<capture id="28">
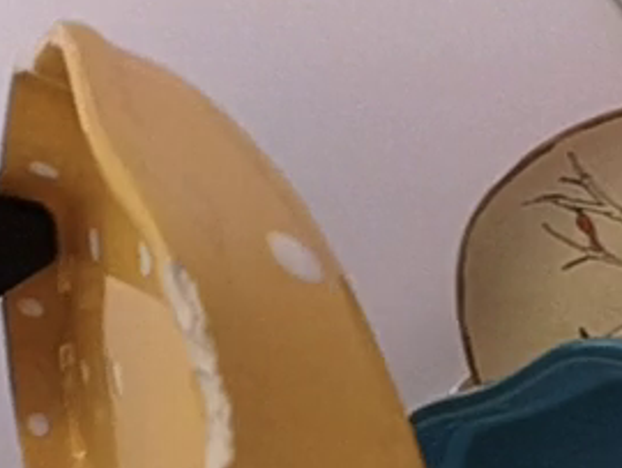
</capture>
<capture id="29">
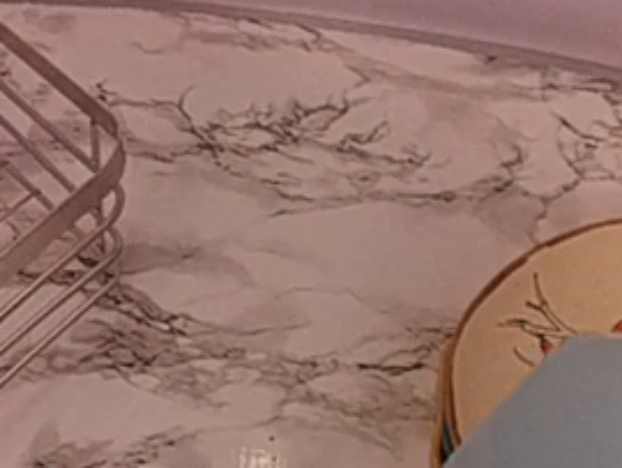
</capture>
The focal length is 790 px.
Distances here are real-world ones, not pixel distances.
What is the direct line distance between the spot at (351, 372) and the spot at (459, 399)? ~0.067 m
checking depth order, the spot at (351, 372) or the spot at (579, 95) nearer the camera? the spot at (351, 372)
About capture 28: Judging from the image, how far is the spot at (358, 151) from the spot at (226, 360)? ~0.612 m
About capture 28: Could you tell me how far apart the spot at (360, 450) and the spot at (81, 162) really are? ~0.127 m
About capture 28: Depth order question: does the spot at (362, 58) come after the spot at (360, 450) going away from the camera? yep
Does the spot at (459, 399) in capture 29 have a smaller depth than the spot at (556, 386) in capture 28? nope
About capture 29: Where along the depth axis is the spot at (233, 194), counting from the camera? ~0.415 m
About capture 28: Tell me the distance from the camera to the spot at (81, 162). ~0.176 m
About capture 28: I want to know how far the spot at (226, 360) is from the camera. ~0.065 m
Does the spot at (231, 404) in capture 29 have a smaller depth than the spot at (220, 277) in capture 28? nope
